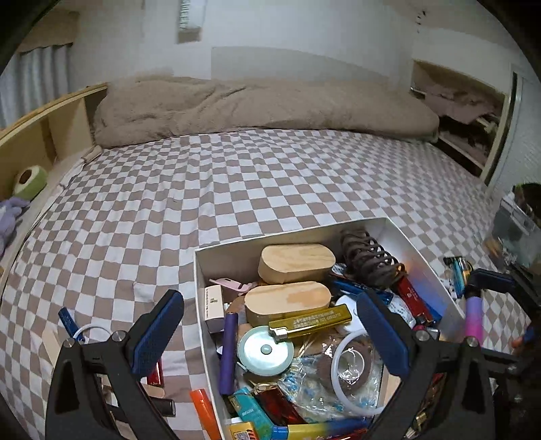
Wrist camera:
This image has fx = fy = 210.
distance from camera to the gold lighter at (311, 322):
17.2 centimetres.
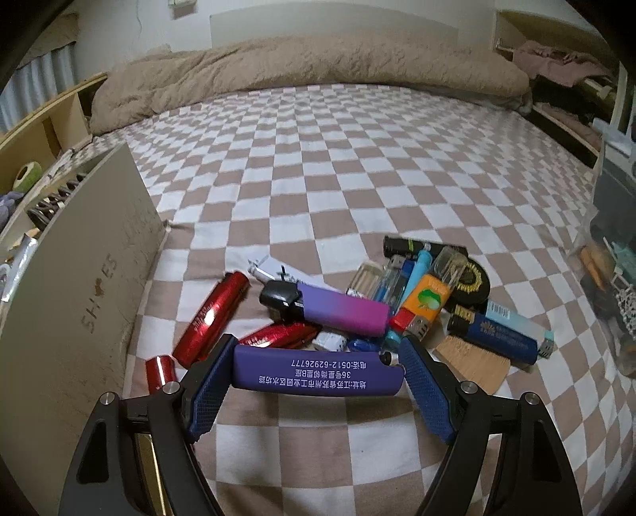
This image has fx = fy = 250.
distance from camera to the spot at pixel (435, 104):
55.2 centimetres.
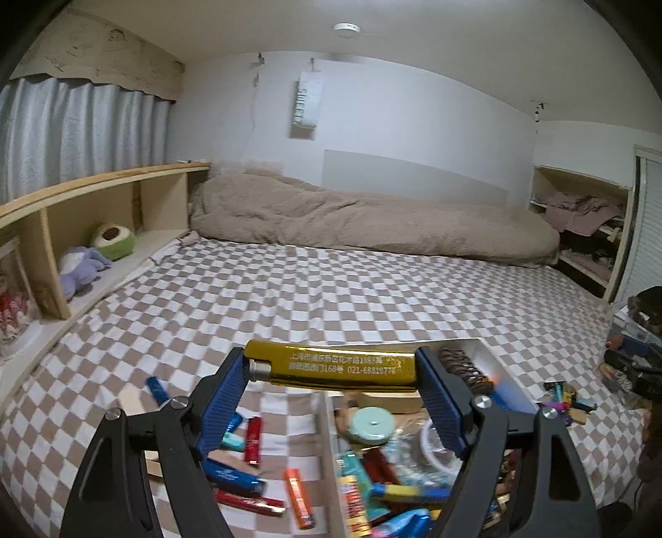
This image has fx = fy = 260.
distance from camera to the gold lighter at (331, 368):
10.1 centimetres.
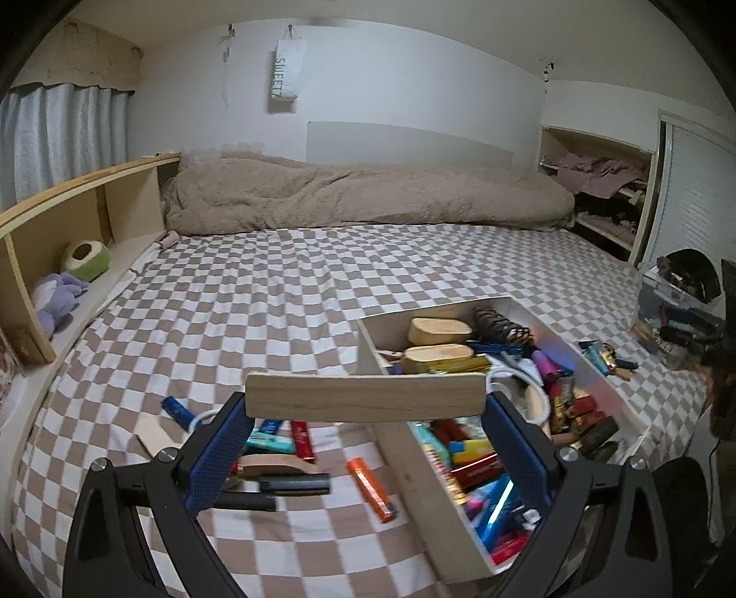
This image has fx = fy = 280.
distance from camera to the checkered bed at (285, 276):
66.1 centimetres.
